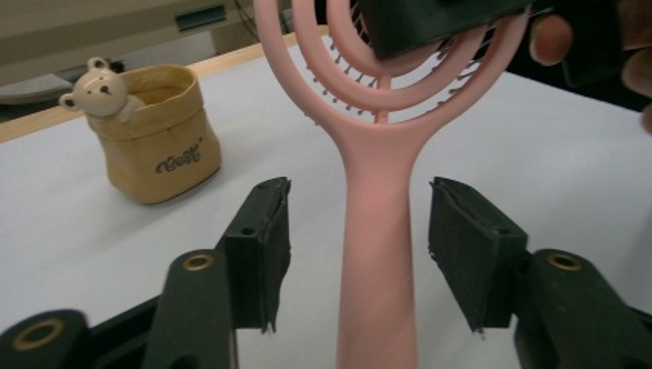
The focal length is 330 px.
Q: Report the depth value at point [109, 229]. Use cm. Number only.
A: 23.9
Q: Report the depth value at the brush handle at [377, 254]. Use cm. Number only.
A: 10.4
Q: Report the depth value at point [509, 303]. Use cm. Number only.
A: 7.3
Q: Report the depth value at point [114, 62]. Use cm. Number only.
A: 177.6
